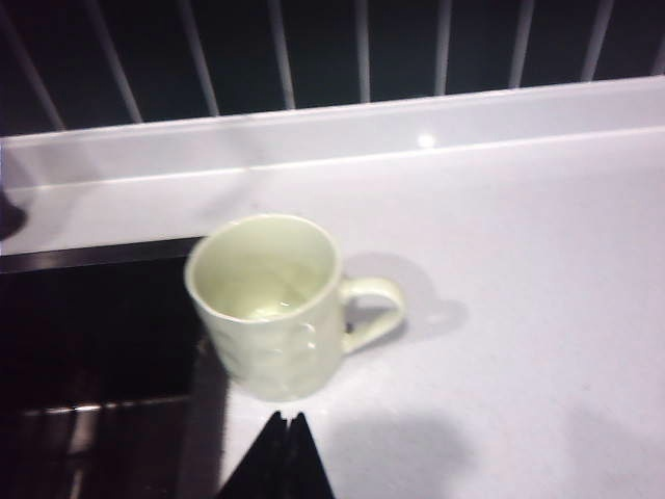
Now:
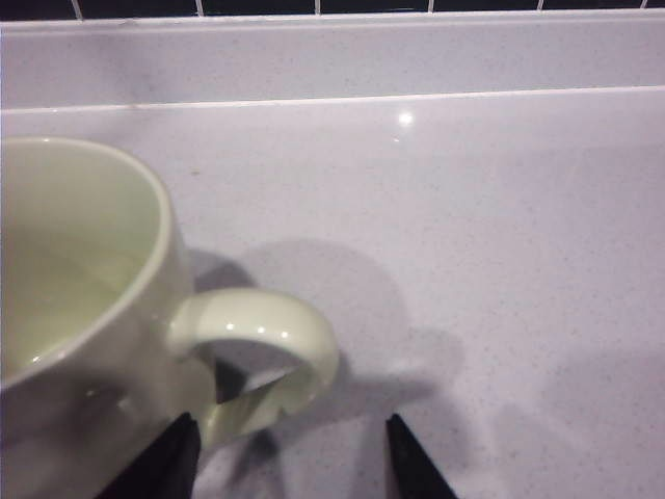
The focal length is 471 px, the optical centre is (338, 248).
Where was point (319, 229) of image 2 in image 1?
[380, 245]
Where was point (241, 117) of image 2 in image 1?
[319, 172]
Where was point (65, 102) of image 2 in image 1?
[205, 168]
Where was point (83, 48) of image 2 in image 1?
[220, 135]
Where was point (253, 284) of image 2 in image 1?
[347, 279]
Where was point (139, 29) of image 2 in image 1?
[254, 121]
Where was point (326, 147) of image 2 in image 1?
[377, 190]
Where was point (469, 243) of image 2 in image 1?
[470, 250]
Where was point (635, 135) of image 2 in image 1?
[584, 171]
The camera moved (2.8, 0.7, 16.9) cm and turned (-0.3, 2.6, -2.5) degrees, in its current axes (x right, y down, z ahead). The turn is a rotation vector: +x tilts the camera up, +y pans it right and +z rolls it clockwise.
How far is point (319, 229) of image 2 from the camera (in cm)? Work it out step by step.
Same point in image 1: (380, 245)
Lens distortion: small
With the camera's turn undone = (380, 245) rotated by (0.3, -2.6, 2.5) degrees = (359, 244)
Parallax in x = 359 - 319 = 40 px
Pixels from centre = 359 - 338 = 21 px
Depth = (focal length · move right - pixels from centre · move ahead) / parallax = (471 · 2.8 - 21 · 16.9) / 40 = (1318.8 - 354.9) / 40 = 963.9 / 40 = 24.1 cm
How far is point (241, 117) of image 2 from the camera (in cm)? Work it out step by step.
Same point in image 1: (319, 172)
Lens distortion: small
With the camera's turn undone = (319, 172) rotated by (0.3, -2.6, 2.5) degrees = (301, 168)
Parallax in x = 301 - 241 = 60 px
Pixels from centre = 301 - 338 = -37 px
Depth = (focal length · move right - pixels from centre · move ahead) / parallax = (471 · 2.8 - (-37) · 16.9) / 60 = (1318.8 - (-625.3)) / 60 = 1944.1 / 60 = 32.4 cm
